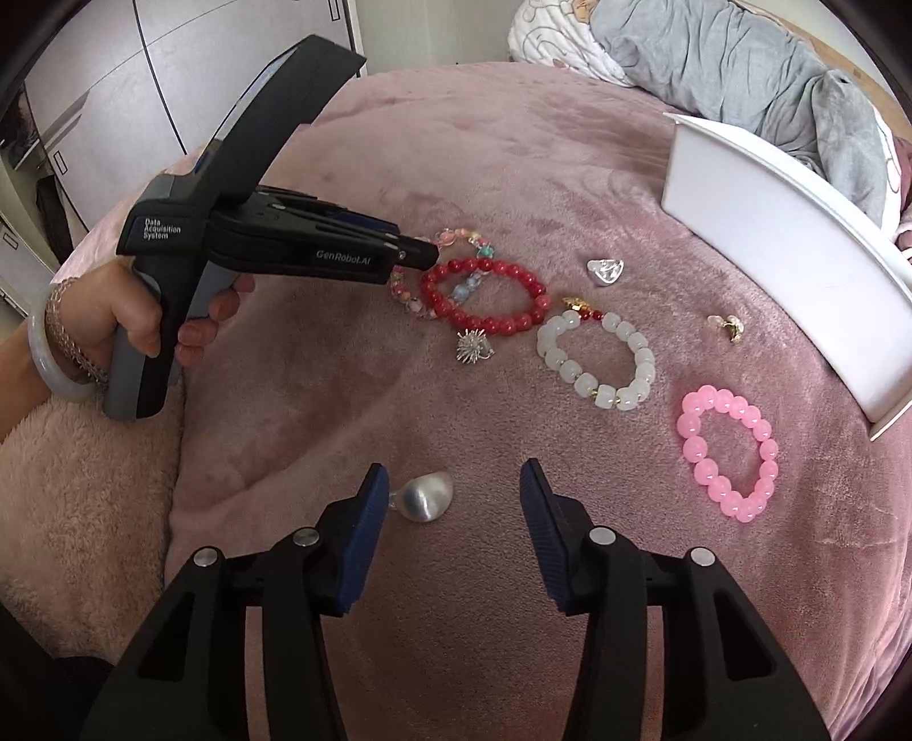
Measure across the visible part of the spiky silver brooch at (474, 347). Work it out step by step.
Physical size ≈ 1.8 cm
Endpoints: (456, 347), (491, 347)
Size in the image = 491 - 456 = 35 px
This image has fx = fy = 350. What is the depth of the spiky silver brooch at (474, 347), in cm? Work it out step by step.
Depth = focal length · physical size / size in the image = 350 · 1.8 / 35 = 18.0 cm
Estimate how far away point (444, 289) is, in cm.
20.8
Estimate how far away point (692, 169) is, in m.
0.20
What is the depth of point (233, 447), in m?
0.17
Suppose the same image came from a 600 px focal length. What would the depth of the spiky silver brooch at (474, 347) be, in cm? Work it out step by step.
Depth = focal length · physical size / size in the image = 600 · 1.8 / 35 = 30.9 cm
